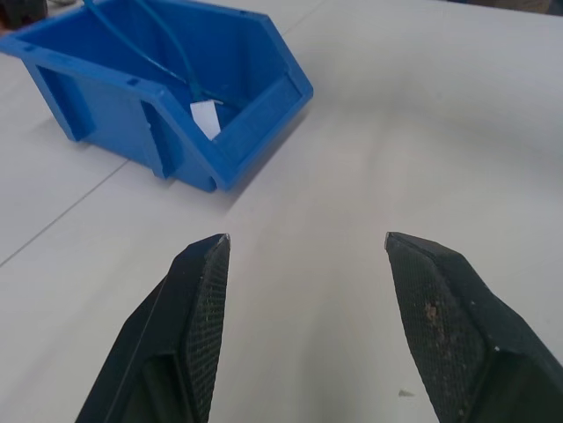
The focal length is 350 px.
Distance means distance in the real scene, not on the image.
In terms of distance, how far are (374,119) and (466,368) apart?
0.27 meters

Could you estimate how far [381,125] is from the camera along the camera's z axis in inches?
11.78

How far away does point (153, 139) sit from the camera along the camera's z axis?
221mm

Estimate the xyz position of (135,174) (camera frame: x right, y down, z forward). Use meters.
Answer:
(-0.109, -0.029, 0.260)

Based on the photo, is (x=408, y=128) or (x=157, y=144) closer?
(x=157, y=144)

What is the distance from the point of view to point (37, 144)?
28.9 cm

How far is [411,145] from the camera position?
28.0 cm

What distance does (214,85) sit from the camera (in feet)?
1.06

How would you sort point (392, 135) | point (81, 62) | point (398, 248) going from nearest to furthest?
1. point (398, 248)
2. point (81, 62)
3. point (392, 135)

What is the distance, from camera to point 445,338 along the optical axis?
0.224 ft

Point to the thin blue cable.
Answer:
(182, 55)

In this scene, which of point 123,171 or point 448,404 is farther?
point 123,171

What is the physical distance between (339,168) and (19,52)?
233mm

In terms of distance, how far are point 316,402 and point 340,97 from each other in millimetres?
268

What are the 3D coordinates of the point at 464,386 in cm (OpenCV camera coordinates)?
(3.3, 3.2, 6.3)

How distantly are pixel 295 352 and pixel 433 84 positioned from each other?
306 mm

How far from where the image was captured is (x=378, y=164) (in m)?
0.27

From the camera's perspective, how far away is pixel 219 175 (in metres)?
0.22
